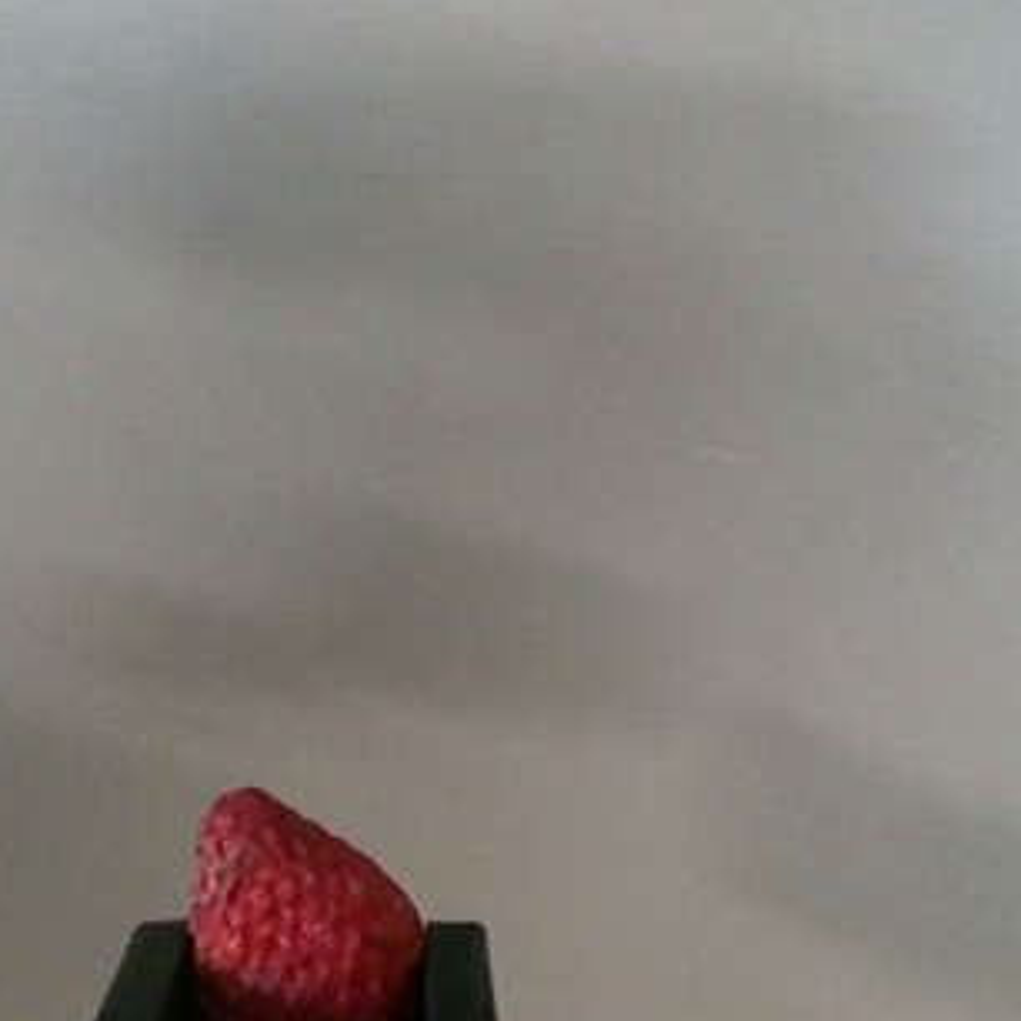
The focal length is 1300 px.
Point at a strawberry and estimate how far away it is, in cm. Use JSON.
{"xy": [305, 939], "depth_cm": 14.0}
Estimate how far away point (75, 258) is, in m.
0.253
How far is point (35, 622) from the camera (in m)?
0.278
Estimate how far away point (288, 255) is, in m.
0.240
